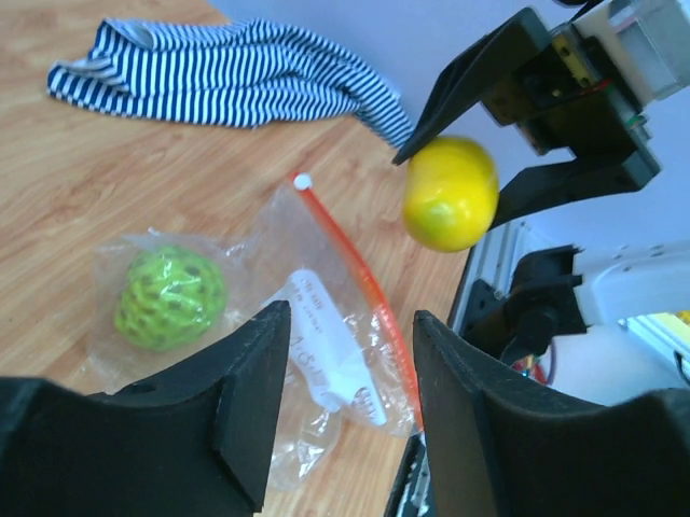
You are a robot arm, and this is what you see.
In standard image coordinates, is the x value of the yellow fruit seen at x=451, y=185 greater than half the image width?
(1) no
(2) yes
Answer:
(2) yes
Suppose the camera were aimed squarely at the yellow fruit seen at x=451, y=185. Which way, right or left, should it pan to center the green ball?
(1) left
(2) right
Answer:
(1) left
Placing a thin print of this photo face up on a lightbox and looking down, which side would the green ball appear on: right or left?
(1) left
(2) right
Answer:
(1) left
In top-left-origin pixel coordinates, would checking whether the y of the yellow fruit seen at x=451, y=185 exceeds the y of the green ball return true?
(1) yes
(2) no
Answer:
(2) no
